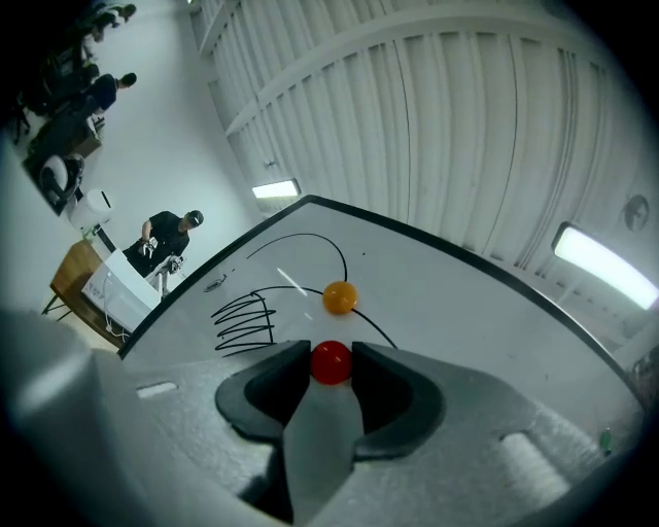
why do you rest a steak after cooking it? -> Resting lets the juices settle back into the meat so fewer run out when you cut it.
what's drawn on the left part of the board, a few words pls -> Black looping zigzag scribble
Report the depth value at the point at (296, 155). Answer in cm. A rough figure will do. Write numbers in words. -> One hundred ninety centimetres.
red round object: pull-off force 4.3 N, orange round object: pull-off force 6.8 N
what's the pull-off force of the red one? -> The red round object's pull-off force is 4.3 N.
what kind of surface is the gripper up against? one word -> Whiteboard
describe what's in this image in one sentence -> A gripper with dark fingertips is at a red round object on a white board with black marker scribbles and an orange round object, with people and a wooden table in the room behind.
